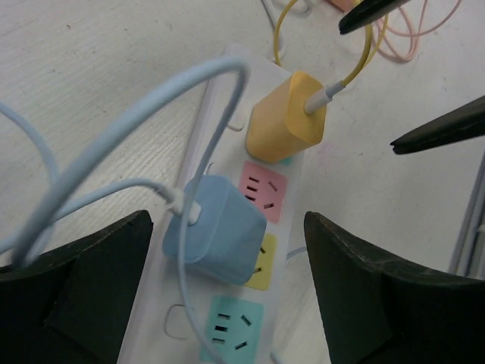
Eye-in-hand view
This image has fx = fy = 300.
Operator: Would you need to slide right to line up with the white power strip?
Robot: no
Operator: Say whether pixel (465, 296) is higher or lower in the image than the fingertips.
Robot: lower
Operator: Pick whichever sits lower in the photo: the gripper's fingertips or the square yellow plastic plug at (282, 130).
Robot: the gripper's fingertips
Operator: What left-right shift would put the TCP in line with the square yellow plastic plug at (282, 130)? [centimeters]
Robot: 3.0 right
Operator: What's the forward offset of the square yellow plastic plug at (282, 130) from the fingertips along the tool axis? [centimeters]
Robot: 4.5
